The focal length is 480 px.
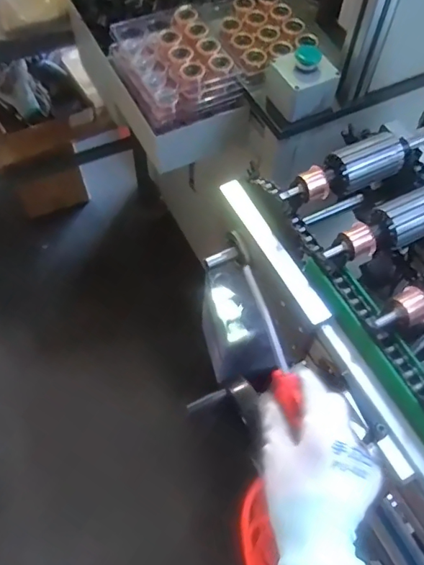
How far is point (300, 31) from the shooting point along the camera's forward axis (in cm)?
81.9

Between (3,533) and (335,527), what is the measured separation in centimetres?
119.6

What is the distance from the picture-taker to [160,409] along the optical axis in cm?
137.4

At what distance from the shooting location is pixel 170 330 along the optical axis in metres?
1.45

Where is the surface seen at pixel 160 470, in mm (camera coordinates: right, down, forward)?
(-143, 524, 1316)

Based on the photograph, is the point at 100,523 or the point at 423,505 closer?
the point at 423,505

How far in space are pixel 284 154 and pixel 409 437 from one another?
1.602 ft

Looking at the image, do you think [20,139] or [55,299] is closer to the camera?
[20,139]

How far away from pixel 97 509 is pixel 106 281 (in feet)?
2.26

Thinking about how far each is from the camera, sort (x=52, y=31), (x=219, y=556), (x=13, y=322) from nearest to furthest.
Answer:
(x=52, y=31) < (x=219, y=556) < (x=13, y=322)

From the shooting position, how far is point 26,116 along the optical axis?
1.31 meters

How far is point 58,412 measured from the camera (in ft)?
4.62

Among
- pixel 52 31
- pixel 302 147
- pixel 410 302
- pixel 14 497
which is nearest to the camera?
pixel 410 302

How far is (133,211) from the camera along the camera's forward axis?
165.3cm

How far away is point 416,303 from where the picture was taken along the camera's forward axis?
49.5 cm

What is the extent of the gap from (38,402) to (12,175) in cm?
65.9

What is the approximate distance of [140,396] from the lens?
1.40 metres

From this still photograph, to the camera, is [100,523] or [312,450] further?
[100,523]

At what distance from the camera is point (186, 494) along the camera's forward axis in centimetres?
127.8

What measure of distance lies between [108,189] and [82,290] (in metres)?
0.37

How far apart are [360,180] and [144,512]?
1076mm

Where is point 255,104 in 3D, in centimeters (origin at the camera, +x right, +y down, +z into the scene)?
(6.9, -28.5, 79.4)

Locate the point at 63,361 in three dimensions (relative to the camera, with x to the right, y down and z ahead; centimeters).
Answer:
(-45.3, 24.3, 146.2)
